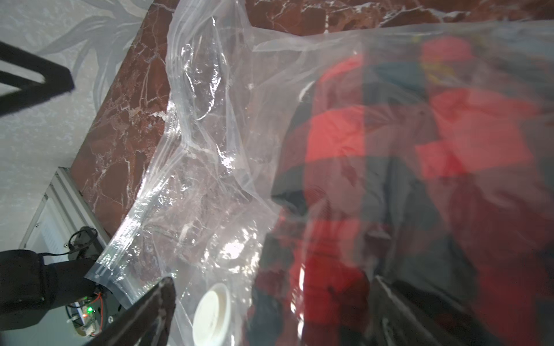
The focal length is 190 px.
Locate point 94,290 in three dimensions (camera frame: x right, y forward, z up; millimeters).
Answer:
(-304, 332, -187)

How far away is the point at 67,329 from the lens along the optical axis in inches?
14.38

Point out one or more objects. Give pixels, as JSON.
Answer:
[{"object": "white valve cap", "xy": [213, 318]}]

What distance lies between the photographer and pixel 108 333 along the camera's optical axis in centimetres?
6.2

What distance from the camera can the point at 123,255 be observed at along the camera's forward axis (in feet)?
1.118

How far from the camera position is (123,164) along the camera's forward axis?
0.390 meters

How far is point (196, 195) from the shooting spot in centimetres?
29.8

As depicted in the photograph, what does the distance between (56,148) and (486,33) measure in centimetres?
78.8

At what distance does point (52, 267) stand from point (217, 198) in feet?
0.929

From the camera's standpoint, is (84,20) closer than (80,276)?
No

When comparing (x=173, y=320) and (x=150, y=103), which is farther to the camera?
(x=150, y=103)

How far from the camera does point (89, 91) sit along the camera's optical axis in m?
0.479

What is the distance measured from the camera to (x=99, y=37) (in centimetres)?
45.4

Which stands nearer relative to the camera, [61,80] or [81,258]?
[61,80]

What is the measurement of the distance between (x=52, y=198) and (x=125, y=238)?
313mm

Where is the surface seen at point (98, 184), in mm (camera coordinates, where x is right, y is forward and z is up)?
(-370, 413, -22)

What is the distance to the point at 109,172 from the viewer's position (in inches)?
15.93

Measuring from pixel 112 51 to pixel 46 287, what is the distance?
19.14 inches
